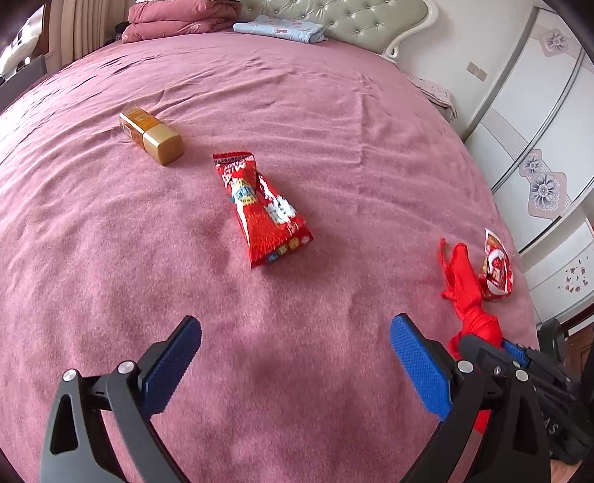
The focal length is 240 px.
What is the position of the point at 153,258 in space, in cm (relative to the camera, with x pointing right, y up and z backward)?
(-9.8, -1.1, -14.0)

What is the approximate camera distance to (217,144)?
224 mm

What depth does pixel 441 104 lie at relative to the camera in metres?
1.178

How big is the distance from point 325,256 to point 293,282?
0.033m

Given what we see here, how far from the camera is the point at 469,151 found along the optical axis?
1.502 metres

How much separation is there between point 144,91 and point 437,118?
0.745 m

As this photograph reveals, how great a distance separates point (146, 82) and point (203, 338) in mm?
476

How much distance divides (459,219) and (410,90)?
0.772 meters

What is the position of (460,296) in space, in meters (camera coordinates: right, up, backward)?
(0.124, -0.040, -0.145)

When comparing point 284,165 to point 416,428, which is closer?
point 416,428

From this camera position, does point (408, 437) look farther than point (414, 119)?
No

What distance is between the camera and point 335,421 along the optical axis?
10.6cm

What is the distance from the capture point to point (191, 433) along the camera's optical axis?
0.086 meters

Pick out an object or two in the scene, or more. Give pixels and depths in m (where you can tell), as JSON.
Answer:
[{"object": "white wardrobe", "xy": [545, 129]}, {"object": "folded pink quilt", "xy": [179, 17]}, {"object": "folded blue cloth", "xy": [279, 29]}, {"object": "pink bedspread", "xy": [332, 110], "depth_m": 0.332}, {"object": "gold box", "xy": [152, 134], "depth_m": 0.184}, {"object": "padded headboard", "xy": [352, 17]}]

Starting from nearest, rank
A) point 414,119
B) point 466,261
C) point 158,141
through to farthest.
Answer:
1. point 466,261
2. point 158,141
3. point 414,119

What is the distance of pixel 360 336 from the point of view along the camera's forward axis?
0.141 meters

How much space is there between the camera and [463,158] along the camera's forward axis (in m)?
0.405

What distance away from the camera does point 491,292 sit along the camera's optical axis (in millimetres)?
182
